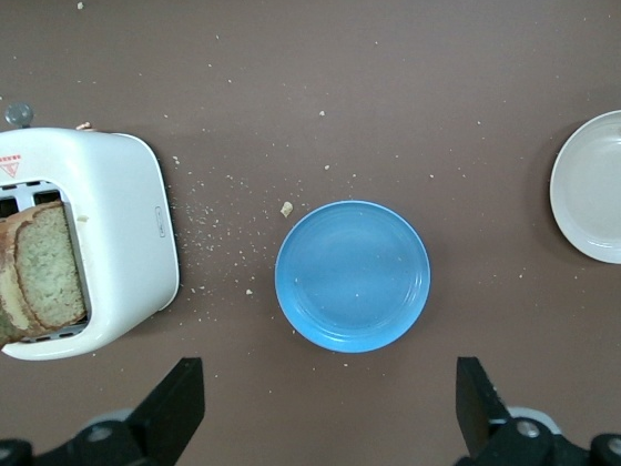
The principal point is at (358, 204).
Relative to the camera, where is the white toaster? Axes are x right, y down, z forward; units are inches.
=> (-9.8, -1.1, 16.4)
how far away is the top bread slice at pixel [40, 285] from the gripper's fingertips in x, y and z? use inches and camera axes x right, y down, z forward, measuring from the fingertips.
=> (-10.1, 0.2, 7.6)
